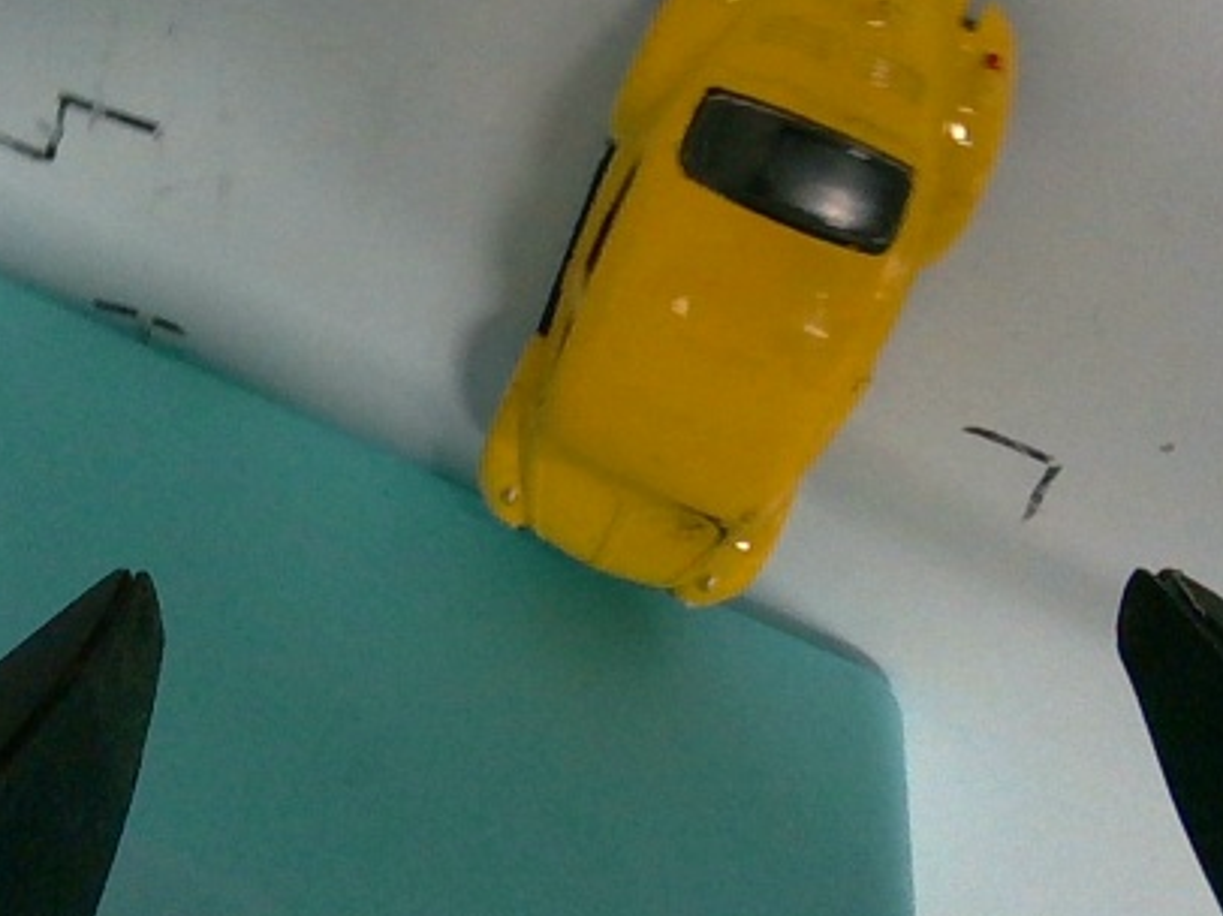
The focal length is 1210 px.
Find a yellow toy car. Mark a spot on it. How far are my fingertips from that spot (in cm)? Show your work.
Where the fingertips would meet: pixel (620, 581), depth ≈ 10.2 cm
Yellow toy car: pixel (757, 266), depth ≈ 14.1 cm
Forward = object depth − fingertip depth = 14.1 − 10.2 = 3.9 cm
Right of the fingertips ≈ 1.9 cm
Down from the fingertips ≈ -2.8 cm
Straight-line distance = √(forward² + right² + down²) = √(3.9² + 1.9² + (-2.8)²) = 5.2 cm
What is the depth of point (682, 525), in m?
0.167
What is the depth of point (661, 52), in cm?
14.7
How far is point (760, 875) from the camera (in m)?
0.168
